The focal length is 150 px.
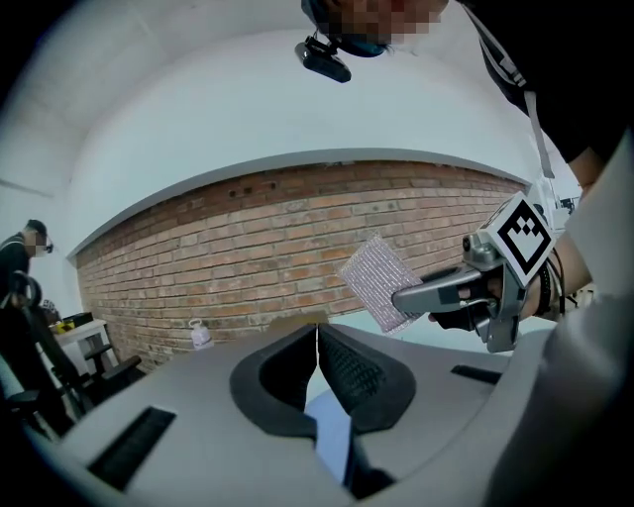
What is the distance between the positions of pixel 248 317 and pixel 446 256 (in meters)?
1.172

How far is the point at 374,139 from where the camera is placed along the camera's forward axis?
0.577 m

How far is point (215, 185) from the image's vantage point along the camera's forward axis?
0.580 m

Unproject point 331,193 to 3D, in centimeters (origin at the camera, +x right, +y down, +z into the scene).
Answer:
(6.0, -27.2, 67.2)

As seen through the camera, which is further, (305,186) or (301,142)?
(305,186)

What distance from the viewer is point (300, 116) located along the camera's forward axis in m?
0.511

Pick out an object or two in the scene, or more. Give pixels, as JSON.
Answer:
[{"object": "scrubber", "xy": [380, 281]}]

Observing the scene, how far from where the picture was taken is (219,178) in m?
0.521

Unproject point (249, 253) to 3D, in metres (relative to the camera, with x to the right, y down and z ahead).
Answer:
(-0.299, 0.007, 0.608)

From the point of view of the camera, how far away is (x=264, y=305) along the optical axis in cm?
61.7

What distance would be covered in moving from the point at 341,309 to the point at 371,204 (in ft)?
1.759

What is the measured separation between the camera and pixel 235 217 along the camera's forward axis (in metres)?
0.599

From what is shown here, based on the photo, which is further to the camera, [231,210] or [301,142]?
[231,210]

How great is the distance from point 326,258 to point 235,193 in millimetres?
510

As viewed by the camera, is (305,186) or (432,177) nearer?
(305,186)

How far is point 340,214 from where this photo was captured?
0.678 meters

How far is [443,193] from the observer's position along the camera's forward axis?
0.793m

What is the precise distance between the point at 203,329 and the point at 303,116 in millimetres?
1069
